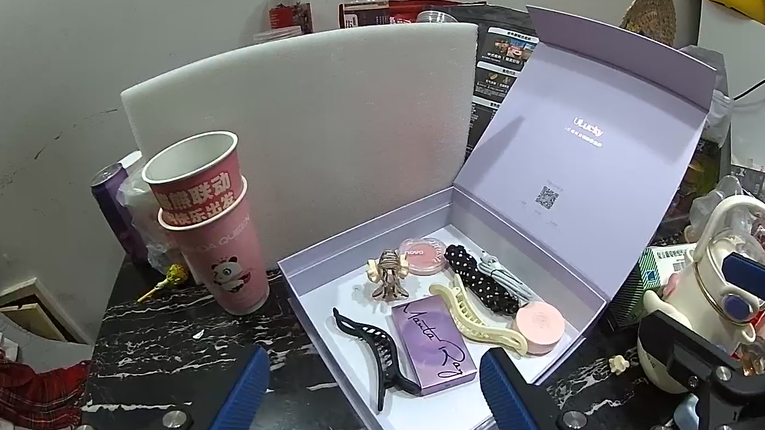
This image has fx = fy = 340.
how far away is the round pink compact @ column 541, row 322 from the camera in this shot

0.287m

Determine whether the purple palette @ column 435, row 347 is wider than 0.021m.

Yes

Work out how far the blush pot @ column 421, row 254 is from the round pink compact @ column 541, row 322.

0.151m

Please tell me the depth of the blush pot @ column 421, row 254 as seen from the camera.

0.378m

Distance, the purple palette @ column 435, row 347 to the black marble bench @ column 194, row 344?

0.247m

